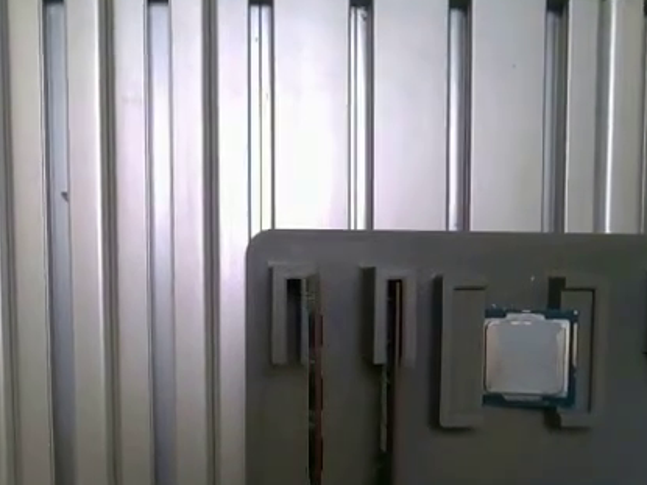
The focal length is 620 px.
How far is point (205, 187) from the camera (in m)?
0.24
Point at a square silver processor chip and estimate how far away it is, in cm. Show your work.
Pixel: (529, 345)
Endpoints: (529, 312), (529, 401)
Span in pixels = 401 - 312 = 89 px
Real span ~ 3.4 cm
Depth = focal length * real span / span in pixels = 620 * 3.4 / 89 = 23.7 cm
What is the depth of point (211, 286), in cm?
24.2
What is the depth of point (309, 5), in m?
0.24
